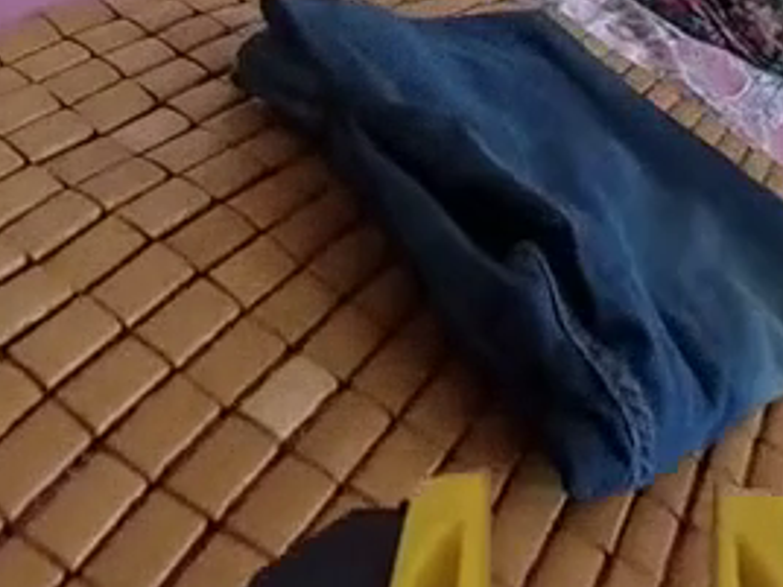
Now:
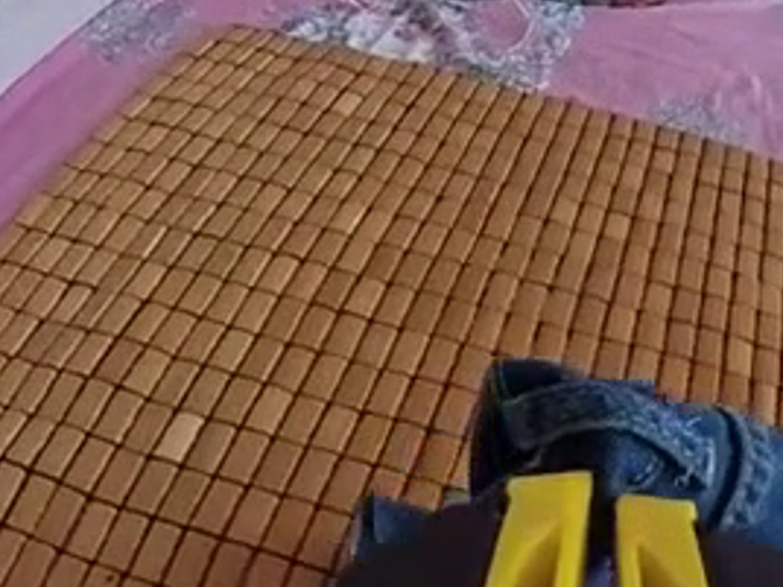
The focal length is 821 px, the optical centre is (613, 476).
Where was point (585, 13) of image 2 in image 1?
out of view
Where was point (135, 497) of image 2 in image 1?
[186, 471]
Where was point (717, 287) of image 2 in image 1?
out of view
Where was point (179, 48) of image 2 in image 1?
out of view
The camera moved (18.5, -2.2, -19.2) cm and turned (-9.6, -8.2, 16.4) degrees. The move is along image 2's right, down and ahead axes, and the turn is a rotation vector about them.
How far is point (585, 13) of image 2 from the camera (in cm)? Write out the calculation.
Same point in image 1: out of view, so can't triangulate
Depth by eye ≈ 86.6 cm
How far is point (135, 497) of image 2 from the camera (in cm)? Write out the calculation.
Same point in image 1: (186, 471)
Lens distortion: too large to triangulate
Depth by eye ≈ 43.8 cm
